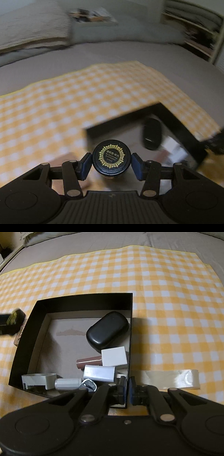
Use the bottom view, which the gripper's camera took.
Operator: Does the silver block located at [99, 373] surpass 4 cm in width? Answer yes or no.
Robot: No.
Operator: What's the span of the silver block located at [99, 373] along its longest direction?
Robot: Approximately 4.9 cm.
